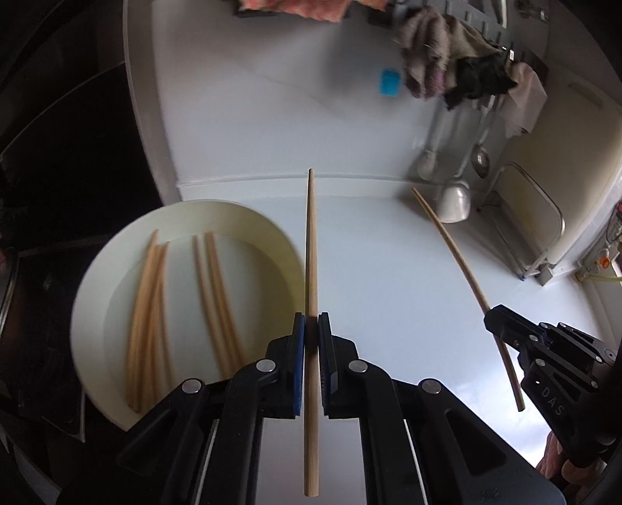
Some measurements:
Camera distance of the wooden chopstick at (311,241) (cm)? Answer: 16.1 centimetres
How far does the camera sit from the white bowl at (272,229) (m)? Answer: 0.278 metres
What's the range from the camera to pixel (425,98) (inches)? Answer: 9.4 inches
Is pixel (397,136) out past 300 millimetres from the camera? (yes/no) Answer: yes
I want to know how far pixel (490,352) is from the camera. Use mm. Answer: 262 millimetres
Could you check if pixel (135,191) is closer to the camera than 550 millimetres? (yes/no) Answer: yes
